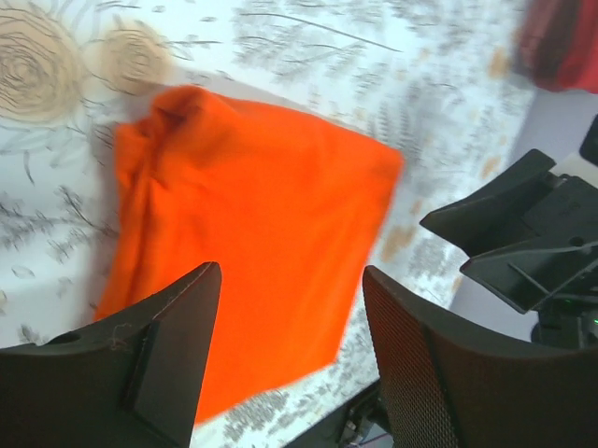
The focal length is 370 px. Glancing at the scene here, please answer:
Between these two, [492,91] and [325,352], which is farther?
[492,91]

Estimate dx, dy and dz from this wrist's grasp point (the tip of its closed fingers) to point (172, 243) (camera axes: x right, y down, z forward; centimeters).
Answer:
(-5.6, -1.0, 2.6)

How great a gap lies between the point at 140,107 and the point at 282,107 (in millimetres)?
75

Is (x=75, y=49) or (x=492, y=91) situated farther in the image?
(x=492, y=91)

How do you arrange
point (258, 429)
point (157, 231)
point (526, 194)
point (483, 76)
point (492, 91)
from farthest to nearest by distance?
point (492, 91)
point (483, 76)
point (258, 429)
point (526, 194)
point (157, 231)

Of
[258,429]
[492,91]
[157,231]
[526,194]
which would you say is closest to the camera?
[157,231]

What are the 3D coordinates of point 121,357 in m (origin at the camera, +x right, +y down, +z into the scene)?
(-0.031, 0.024, 0.067)

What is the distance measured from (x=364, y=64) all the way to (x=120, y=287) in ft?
0.730

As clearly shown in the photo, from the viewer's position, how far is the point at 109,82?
151 mm

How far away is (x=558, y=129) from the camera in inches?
24.90

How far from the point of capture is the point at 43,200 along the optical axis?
0.490 feet

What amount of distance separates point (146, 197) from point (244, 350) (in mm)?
130

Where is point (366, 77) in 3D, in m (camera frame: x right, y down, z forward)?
(0.057, -0.114, 0.276)

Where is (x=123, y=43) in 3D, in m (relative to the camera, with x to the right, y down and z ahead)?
(-0.069, -0.076, 0.150)

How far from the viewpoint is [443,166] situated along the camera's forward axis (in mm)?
447

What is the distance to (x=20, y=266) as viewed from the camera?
15.2 centimetres

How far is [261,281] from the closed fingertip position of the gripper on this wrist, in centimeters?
8.4

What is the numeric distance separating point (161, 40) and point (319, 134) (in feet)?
0.325

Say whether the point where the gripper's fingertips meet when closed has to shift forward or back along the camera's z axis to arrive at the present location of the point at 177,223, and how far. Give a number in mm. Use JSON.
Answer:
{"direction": "forward", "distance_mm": 26}

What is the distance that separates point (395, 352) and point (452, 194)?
0.462 metres

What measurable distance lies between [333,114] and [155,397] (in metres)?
0.224

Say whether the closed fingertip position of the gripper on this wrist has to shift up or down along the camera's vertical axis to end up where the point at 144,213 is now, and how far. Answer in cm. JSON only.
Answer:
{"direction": "up", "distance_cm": 2.4}

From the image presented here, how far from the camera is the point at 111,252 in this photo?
179 millimetres

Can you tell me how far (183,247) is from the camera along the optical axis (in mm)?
183

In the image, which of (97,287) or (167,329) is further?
(97,287)

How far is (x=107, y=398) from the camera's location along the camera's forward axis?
0.062 metres

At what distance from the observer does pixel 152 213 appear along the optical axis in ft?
0.535
